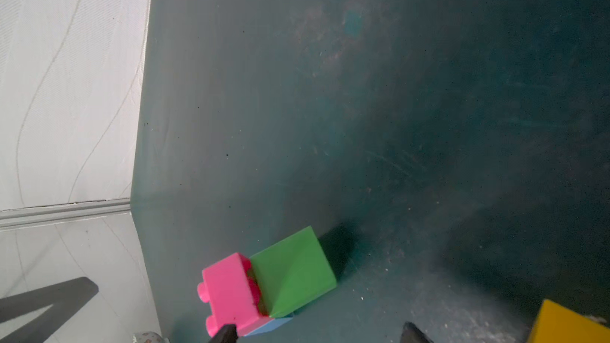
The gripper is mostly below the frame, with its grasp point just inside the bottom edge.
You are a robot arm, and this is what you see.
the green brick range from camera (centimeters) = 14
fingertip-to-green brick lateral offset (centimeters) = left by 1
